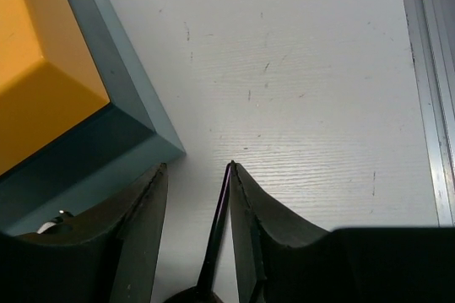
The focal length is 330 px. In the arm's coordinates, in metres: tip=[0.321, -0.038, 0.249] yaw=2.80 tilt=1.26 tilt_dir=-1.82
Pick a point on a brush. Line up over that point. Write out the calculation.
Brush: pixel (213, 252)
Going straight down, the gripper lands at: (267, 222)
Gap right in the image ≈ -0.059 m
Gap up in the image ≈ -0.032 m
Image right, in the arm's axes = (cos(yaw), sin(yaw)) = (cos(2.80), sin(2.80)) = (-0.942, 0.335)
Image up, in the arm's axes = (-sin(yaw), cos(yaw)) = (-0.335, -0.942)
Move = gap right × image right + gap up × image up = -0.059 × (-0.942, 0.335) + (-0.032) × (-0.335, -0.942) = (0.066, 0.010) m
Target = tip + move = (0.321, -0.038) + (0.066, 0.010) = (0.387, -0.028) m
Length of the move = √(0.066² + 0.010²) = 0.067 m
Lined up already (within 0.02 m)? 0.067 ≥ 0.02, so no
